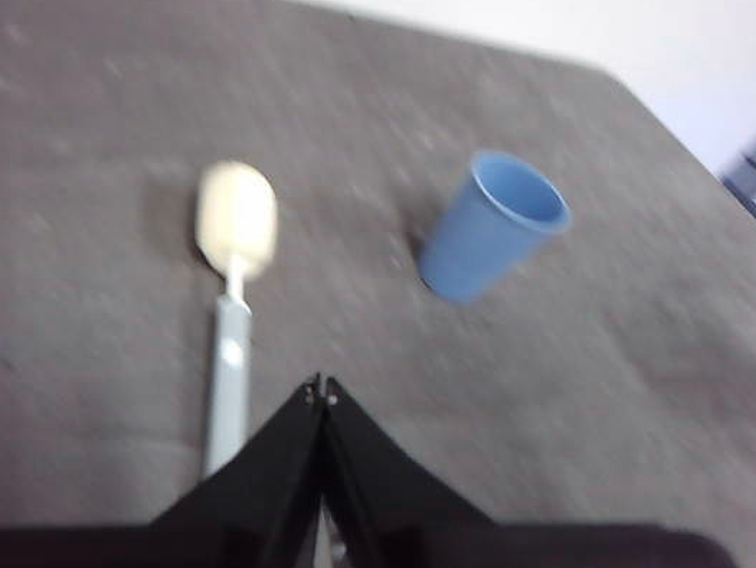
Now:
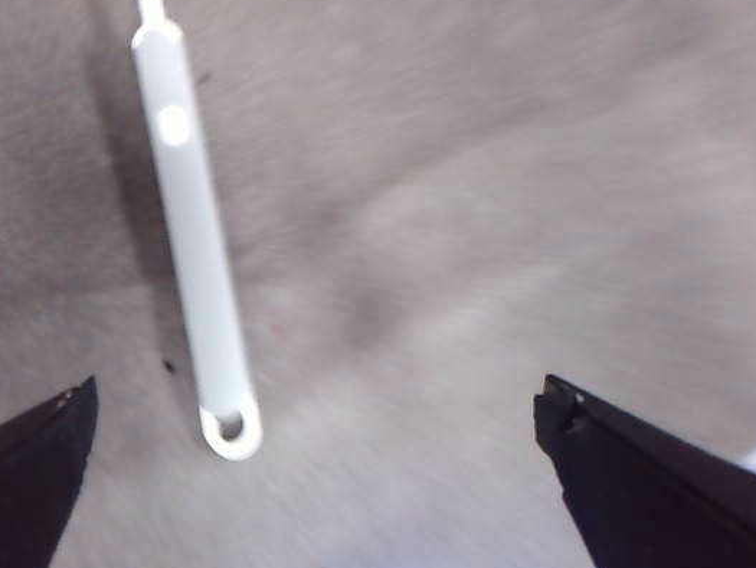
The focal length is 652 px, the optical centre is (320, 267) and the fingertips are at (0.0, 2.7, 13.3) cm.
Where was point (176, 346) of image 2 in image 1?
[192, 489]
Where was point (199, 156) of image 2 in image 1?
[242, 378]
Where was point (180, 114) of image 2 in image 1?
[237, 350]
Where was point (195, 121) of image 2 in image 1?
[245, 357]
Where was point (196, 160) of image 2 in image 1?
[239, 378]
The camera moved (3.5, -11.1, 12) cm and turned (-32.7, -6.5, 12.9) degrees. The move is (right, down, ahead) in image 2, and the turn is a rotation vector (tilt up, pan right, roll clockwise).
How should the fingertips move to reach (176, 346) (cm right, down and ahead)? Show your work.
Same point in image 1: (192, 489)
Lens distortion: small
Corrected for the turn = (192, 489) rotated by (32.7, 6.5, -12.9) degrees = (280, 122)
Shift in y = 122 − 346 = -224 px
Pixels from centre = 122 − 267 = -145 px
Depth = (focal length × move down − pixels from centre × move ahead) / shift = (652 × (-11.1) − (-145) × 12) / (-224) = (-7237.2 − (-1740)) / (-224) = -5497.2 / (-224) = 24.5 cm
Right of the camera = (x − centre x) × depth / focal length = (176 − 320) × 24.5 / 652 = -5.4 cm
Down from the camera = (y − centre y) × depth / focal length = (346 − 267) × 24.5 / 652 = 3.0 cm
From the fingertips = (right, down, depth) − fingertips = (-5.4, 3.0, 24.5) − (0.0, 2.7, 13.3) = (-5.4, 0.3, 11.2) cm
If I closed now, would that point be between the fingertips? no
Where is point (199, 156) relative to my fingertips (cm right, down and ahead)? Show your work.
Same point in image 1: (242, 378)
Lens distortion: small
Corrected for the turn = (242, 378) rotated by (32.7, 6.5, -12.9) degrees = (299, 1)
Shift in y = 1 − 156 = -155 px
Pixels from centre = 1 − 267 = -266 px
Depth = (focal length × move down − pixels from centre × move ahead) / shift = (652 × (-11.1) − (-266) × 12) / (-155) = (-7237.2 − (-3192)) / (-155) = -4045.2 / (-155) = 26.1 cm
Right of the camera = (x − centre x) × depth / focal length = (199 − 320) × 26.1 / 652 = -4.8 cm
Down from the camera = (y − centre y) × depth / focal length = (156 − 267) × 26.1 / 652 = -4.4 cm
From the fingertips = (right, down, depth) − fingertips = (-4.8, -4.4, 26.1) − (0.0, 2.7, 13.3) = (-4.8, -7.1, 12.8) cm
If I closed now, would that point be between the fingertips? no
